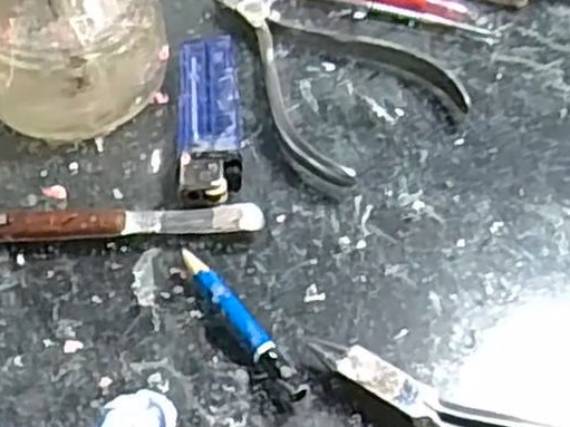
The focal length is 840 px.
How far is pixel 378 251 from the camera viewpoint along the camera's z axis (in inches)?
11.75

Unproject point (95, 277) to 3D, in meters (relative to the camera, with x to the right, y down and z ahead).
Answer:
(-0.066, 0.022, 0.289)

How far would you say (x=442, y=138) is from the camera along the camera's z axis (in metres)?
0.330

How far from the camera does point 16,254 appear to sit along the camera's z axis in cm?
29.3

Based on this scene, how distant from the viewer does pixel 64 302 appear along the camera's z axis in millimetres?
282

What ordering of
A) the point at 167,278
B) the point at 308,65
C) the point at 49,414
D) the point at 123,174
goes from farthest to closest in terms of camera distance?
the point at 308,65 > the point at 123,174 > the point at 167,278 > the point at 49,414

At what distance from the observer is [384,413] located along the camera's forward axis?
256 millimetres

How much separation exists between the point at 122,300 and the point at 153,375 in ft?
0.101

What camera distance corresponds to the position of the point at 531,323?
28.1 centimetres

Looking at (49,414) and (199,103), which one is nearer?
(49,414)

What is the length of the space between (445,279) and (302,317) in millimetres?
52

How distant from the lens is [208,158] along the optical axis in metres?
0.305

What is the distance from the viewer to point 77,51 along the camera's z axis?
29.8 cm

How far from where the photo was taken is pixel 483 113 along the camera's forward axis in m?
0.339

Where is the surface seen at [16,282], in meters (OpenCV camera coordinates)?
(-0.094, 0.024, 0.287)

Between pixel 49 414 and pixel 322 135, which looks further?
pixel 322 135

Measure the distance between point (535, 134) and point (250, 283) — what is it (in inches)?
5.09

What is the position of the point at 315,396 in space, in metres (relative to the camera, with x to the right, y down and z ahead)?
(0.009, 0.057, 0.263)

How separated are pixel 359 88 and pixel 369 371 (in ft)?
0.437

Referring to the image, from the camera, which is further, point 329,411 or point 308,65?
point 308,65

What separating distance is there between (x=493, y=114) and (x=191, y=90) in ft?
0.396

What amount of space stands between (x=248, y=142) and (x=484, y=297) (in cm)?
10.6

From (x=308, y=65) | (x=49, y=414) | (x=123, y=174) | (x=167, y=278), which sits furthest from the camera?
(x=308, y=65)
